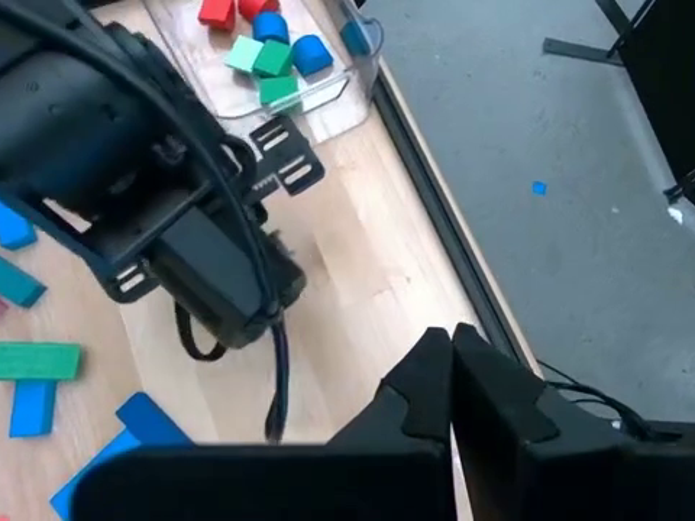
Determine the length of the small blue block at (35, 391). At its longest, the small blue block at (35, 391) measures roughly 4.4 cm.
